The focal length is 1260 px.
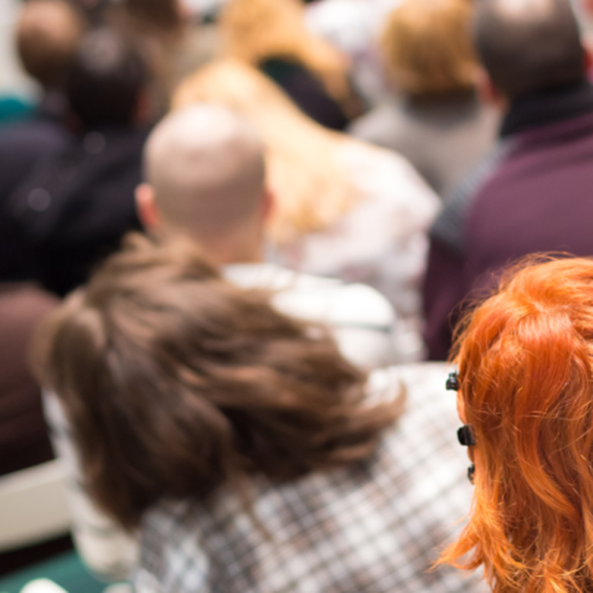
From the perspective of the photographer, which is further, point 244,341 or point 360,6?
point 360,6

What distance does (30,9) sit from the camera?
417cm

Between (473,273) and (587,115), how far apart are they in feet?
1.17

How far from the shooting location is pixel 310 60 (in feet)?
13.4

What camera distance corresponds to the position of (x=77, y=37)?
4193 millimetres

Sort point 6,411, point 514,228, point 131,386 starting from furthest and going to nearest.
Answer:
point 6,411, point 514,228, point 131,386

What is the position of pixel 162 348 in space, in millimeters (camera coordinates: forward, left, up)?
(1501, 156, -60)

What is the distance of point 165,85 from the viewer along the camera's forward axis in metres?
4.66

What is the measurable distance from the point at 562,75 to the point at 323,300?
702 millimetres

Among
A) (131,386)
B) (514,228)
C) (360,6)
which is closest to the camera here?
(131,386)

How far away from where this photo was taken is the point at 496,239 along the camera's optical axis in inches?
84.3

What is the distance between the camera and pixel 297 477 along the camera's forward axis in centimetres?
151

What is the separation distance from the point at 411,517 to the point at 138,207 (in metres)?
1.80

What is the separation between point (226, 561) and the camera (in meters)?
1.46

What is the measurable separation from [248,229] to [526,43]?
2.07 ft

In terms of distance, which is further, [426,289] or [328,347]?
[426,289]

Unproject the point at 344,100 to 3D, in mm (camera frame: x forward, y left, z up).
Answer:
(4279, -162, 671)

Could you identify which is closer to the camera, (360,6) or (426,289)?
(426,289)

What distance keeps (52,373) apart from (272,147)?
4.34 feet

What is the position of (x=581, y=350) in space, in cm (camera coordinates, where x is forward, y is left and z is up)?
(91, -21, -4)

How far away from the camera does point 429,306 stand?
7.71ft

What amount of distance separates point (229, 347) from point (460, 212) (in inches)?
32.2

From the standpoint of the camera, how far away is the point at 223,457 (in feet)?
4.84
